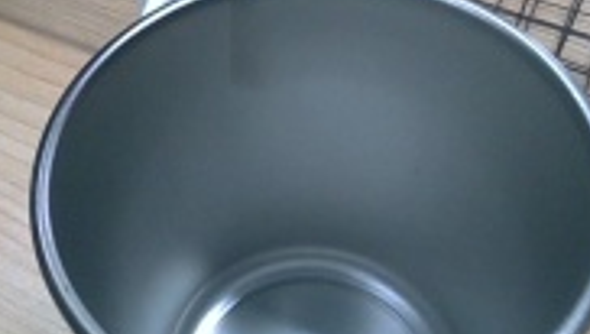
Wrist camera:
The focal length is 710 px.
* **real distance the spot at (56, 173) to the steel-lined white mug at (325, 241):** 0.100 metres
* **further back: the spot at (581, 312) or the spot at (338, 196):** the spot at (338, 196)
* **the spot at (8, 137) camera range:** 0.243 metres
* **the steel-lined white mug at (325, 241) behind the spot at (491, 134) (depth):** 0.054 metres
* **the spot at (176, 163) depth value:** 0.155 metres
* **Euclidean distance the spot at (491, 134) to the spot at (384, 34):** 0.028 metres
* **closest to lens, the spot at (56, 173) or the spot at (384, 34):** the spot at (56, 173)
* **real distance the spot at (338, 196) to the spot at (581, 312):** 0.092 metres
